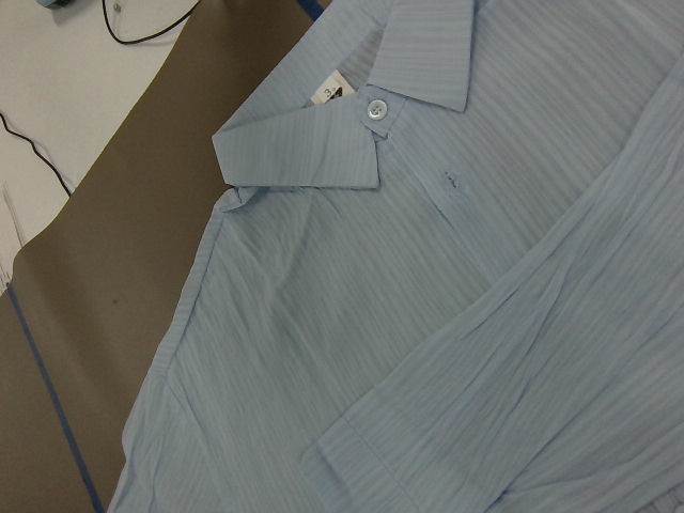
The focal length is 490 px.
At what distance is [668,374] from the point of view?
0.722 feet

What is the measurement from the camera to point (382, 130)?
30.3cm

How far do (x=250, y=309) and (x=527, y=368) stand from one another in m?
0.185

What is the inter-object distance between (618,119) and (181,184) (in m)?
0.299

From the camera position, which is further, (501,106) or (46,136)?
(46,136)

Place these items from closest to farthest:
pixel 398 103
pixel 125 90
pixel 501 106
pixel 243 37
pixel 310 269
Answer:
pixel 501 106, pixel 398 103, pixel 310 269, pixel 243 37, pixel 125 90

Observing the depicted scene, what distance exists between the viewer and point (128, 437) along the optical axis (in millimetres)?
398

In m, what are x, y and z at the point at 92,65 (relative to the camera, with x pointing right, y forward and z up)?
(-0.317, 0.622, 0.239)

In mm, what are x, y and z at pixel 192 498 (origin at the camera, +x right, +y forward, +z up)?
(-110, 362, -179)

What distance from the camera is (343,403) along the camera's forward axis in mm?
307

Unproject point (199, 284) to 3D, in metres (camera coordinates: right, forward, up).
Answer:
(-0.108, 0.372, -0.022)

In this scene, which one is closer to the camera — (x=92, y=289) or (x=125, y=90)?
(x=92, y=289)

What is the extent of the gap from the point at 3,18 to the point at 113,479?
0.707 metres

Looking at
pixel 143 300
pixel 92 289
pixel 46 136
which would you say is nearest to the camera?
pixel 143 300

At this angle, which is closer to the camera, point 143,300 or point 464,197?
point 464,197

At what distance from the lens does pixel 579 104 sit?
25.0 cm

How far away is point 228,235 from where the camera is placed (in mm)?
360

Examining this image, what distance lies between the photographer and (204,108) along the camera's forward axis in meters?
0.378

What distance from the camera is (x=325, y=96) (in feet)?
1.064

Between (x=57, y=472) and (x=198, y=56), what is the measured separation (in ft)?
1.267

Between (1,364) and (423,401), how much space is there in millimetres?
450

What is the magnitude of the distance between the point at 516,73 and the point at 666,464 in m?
0.203

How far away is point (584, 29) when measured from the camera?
250 mm
